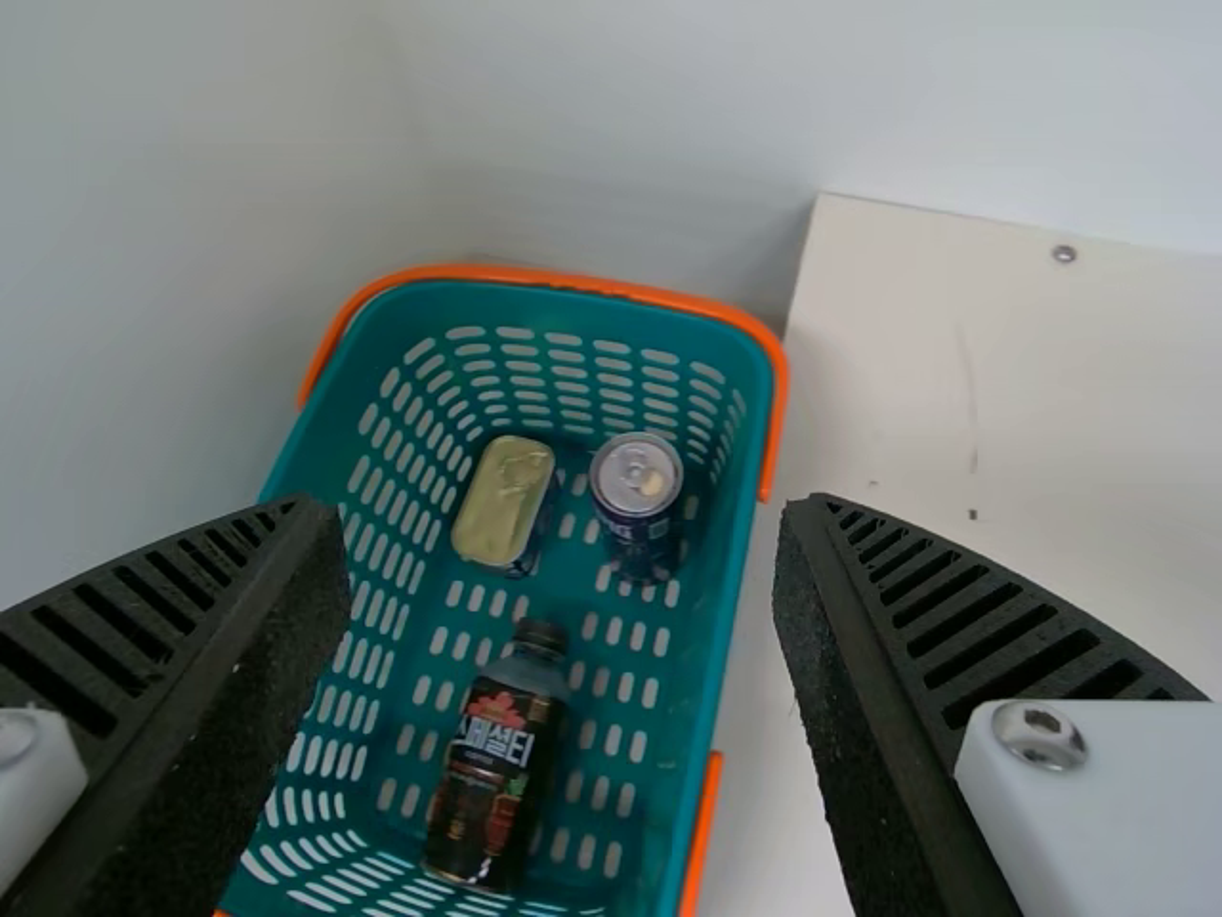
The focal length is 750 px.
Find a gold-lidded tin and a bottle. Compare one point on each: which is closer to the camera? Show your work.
Gold-lidded tin: at (506, 505), depth ≈ 55.3 cm
Bottle: at (503, 749), depth ≈ 46.0 cm
Depths: 46.0 < 55.3
Closer to the camera: bottle
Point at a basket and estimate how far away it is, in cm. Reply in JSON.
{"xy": [461, 354], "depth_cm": 53.8}
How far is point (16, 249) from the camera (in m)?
0.348
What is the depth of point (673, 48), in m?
0.478
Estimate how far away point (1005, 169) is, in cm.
48.0
